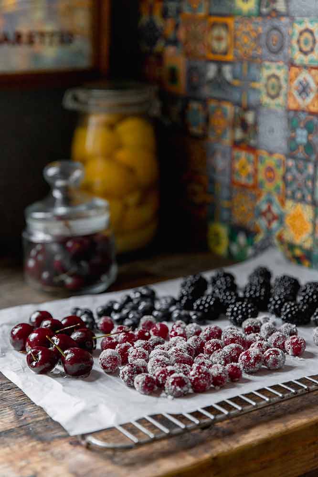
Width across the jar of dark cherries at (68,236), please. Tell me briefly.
Approximately 0.084m.
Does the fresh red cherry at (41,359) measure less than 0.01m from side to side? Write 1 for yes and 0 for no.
0
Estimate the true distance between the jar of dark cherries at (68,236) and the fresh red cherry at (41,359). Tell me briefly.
Around 0.223m.
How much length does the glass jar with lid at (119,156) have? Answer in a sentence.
I'd say 0.175m.
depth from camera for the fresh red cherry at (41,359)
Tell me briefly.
0.848m from the camera.
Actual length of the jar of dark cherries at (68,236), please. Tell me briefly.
Roughly 0.128m.
